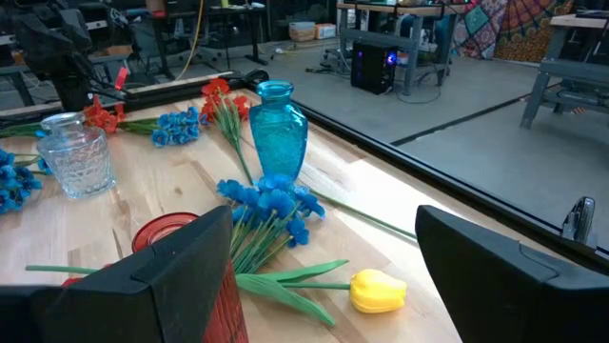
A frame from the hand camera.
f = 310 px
> If the camera faces along -z, as in OpenGL, which would have the smaller z coordinate, the green stalk near [290, 285] or the green stem near [326, 198]?
(A) the green stalk
(B) the green stem
B
> Which of the green stem near [326, 198] or the leaf near [254, 284] could a straight wire from the camera reach only using the longer length?
(A) the green stem
(B) the leaf
A
